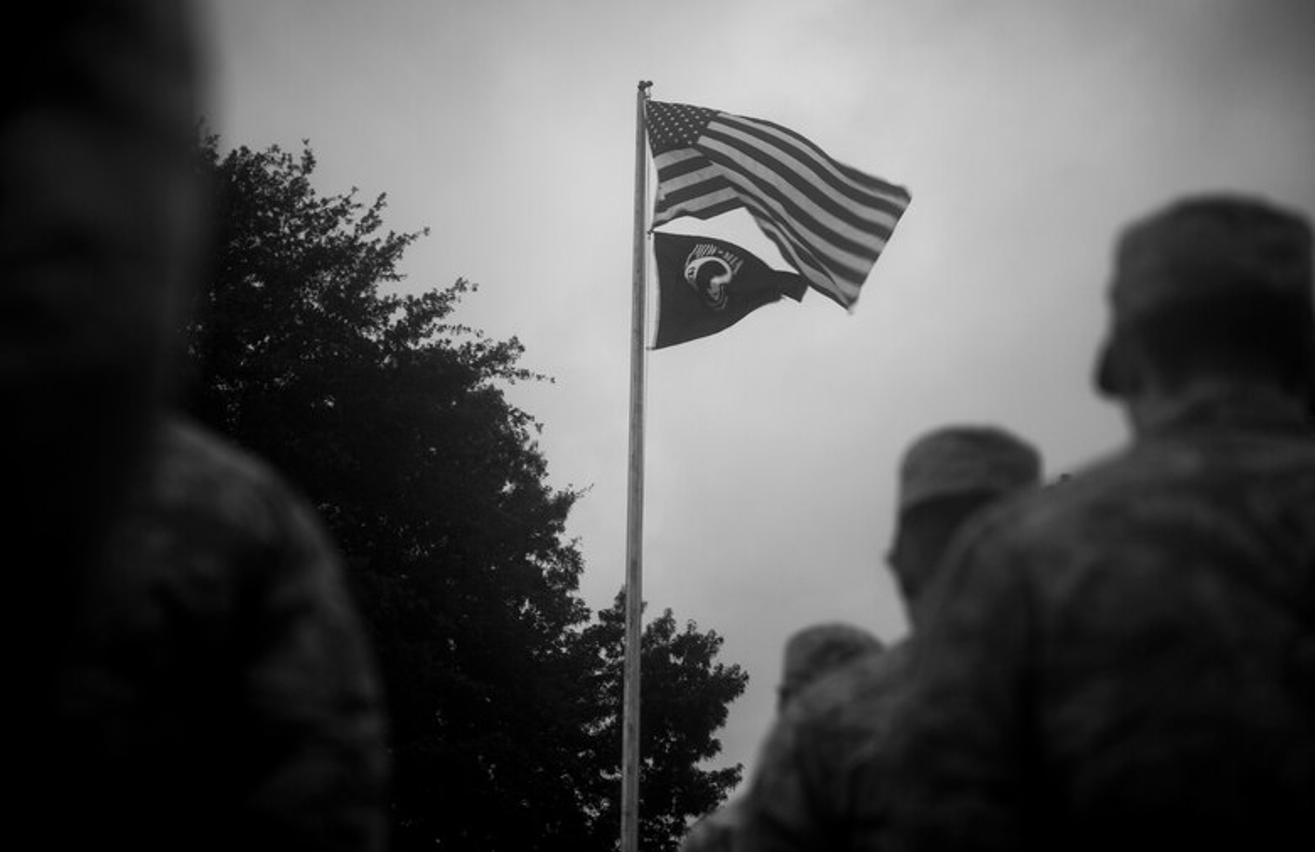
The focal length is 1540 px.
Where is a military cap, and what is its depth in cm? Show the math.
Location: (1204, 264)
Edge pixels: (1110, 299), (1309, 225)
Apparent size = sqrt((1309 - 1110)^2 + (299 - 225)^2) = 212 px
Actual size: about 19.0 cm
Depth = focal length * actual size / apparent size = 1540 * 19.0 / 212 = 138.0 cm
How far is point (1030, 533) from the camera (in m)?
1.287
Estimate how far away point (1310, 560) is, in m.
1.235
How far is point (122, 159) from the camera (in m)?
0.926
